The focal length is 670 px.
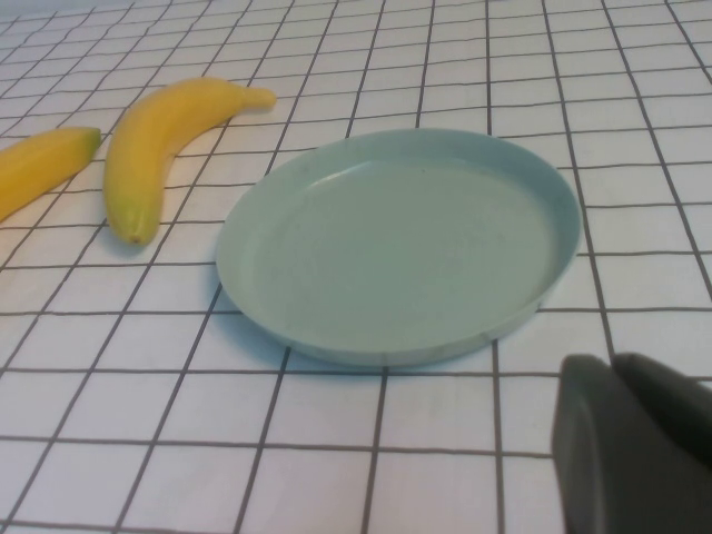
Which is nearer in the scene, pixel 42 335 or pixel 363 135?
pixel 42 335

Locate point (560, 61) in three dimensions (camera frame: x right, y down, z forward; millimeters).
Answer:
(157, -168, 519)

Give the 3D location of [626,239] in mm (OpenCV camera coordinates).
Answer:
(141, -21, 351)

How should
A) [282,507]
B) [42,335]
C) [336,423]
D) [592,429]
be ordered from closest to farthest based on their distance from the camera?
[592,429] < [282,507] < [336,423] < [42,335]

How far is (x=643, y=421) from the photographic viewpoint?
0.301 feet

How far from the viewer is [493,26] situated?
1.933 feet

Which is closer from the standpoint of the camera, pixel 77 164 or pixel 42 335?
pixel 42 335

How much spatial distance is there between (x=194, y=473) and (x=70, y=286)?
0.535 ft

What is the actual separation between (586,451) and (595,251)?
28.3 centimetres

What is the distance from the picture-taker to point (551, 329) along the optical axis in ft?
1.019

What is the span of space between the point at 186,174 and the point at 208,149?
32 mm

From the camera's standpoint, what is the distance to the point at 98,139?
1.640ft

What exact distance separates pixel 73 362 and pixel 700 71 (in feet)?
1.468

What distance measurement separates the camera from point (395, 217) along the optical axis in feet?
1.276

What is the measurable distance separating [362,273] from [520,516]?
0.502 feet

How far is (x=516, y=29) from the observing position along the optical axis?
576 mm

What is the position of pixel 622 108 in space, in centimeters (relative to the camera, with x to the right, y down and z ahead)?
(17.9, -11.5, 45.3)

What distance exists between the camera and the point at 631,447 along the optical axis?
0.278 feet

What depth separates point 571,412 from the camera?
0.099 metres

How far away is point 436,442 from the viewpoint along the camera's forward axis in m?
0.273

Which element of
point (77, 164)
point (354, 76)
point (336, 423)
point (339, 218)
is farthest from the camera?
point (354, 76)

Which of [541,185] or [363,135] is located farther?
[363,135]

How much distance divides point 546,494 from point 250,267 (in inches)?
7.71
